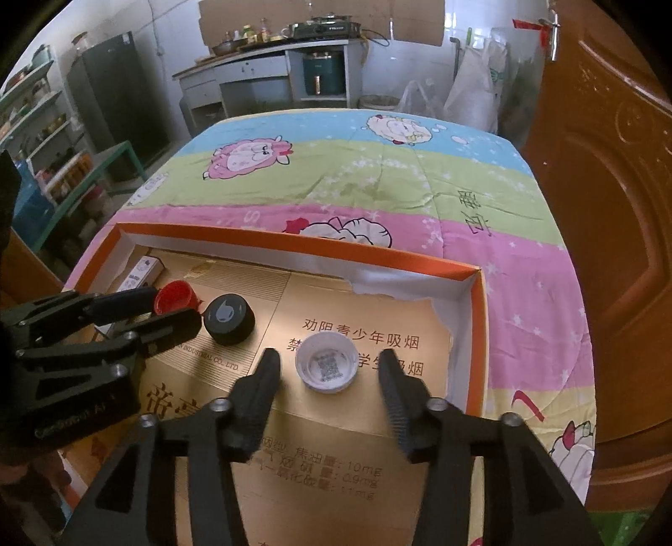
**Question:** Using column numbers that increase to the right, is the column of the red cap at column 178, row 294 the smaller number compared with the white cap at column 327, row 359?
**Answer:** yes

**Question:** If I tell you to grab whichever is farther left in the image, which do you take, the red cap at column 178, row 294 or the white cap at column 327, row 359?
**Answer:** the red cap

